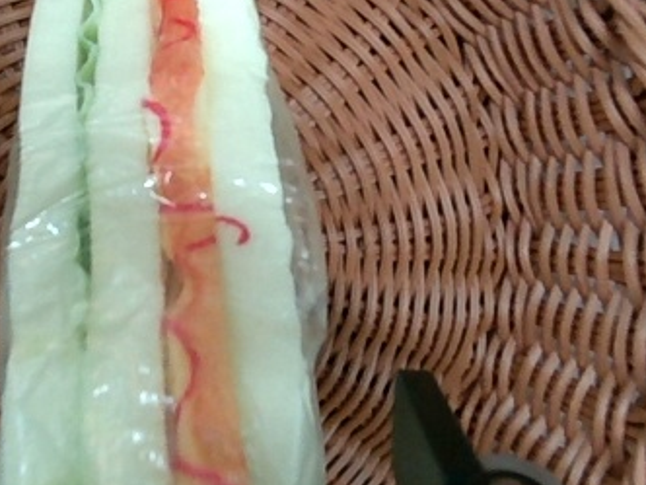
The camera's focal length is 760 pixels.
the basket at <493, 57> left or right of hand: right
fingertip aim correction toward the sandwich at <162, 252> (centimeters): 0 to the left / 4 up
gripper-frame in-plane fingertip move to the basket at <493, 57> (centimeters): 8 to the right / 7 up
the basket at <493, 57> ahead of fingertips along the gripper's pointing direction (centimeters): 5
